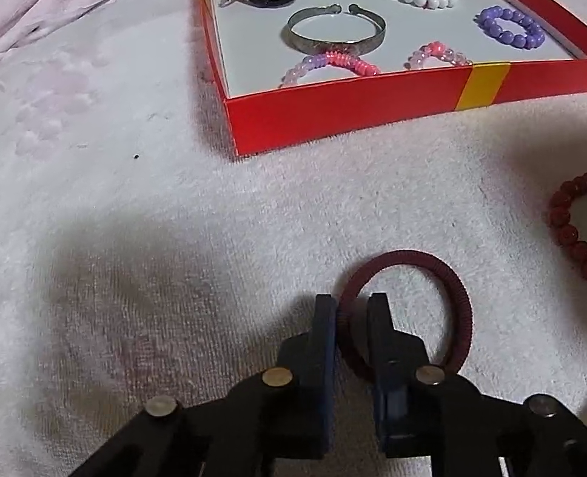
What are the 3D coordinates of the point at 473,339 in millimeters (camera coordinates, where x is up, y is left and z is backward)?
(-37, -62, -116)

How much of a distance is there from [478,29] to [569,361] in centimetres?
22.4

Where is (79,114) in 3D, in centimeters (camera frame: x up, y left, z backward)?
(7.5, 14.1, -20.2)

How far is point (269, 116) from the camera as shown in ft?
0.48

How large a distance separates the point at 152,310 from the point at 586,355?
168mm

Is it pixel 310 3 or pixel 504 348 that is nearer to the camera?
pixel 504 348

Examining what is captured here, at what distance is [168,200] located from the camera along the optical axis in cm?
16.0

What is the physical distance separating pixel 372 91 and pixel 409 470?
0.15 metres

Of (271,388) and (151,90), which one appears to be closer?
(271,388)

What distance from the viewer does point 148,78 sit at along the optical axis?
0.701 feet

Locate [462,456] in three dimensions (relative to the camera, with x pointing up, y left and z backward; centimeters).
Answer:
(-3.9, -2.8, -5.2)

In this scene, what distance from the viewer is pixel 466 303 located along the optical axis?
4.74 inches

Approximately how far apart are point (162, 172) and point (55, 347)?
0.10 m

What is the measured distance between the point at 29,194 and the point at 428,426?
0.21m

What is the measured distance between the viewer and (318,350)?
0.306 ft

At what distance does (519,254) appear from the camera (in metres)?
0.13

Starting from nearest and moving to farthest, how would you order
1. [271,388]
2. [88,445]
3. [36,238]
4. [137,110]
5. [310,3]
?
1. [271,388]
2. [88,445]
3. [36,238]
4. [137,110]
5. [310,3]

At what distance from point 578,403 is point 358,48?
20.4 centimetres

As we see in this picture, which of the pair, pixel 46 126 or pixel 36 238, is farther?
pixel 46 126

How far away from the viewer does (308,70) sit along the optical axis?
0.19m

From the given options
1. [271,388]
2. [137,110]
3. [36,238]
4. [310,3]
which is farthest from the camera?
[310,3]

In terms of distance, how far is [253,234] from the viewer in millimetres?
147

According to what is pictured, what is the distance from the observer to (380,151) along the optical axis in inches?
6.33
